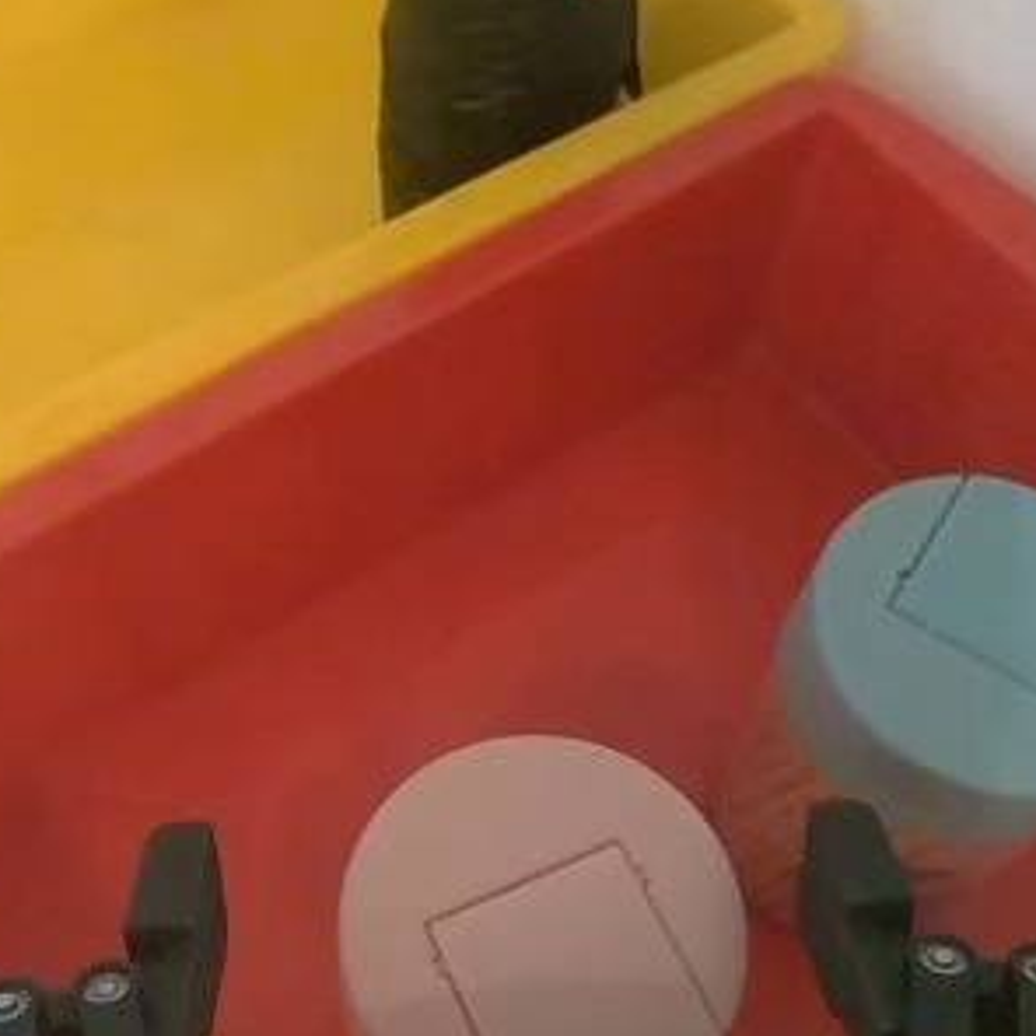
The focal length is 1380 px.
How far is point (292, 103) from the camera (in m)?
0.344
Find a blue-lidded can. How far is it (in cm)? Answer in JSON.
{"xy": [974, 631], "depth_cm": 18.4}
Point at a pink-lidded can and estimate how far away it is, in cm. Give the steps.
Location: (540, 932)
Edge pixels: (341, 940), (746, 932)
Span in the image = sqrt((746 - 341)^2 + (940 - 932)^2) = 405 px
Real span ≈ 4.8 cm
Depth = focal length * real span / span in the image = 1380 * 4.8 / 405 = 16.4 cm
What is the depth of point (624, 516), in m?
0.284
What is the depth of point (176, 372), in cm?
21.9
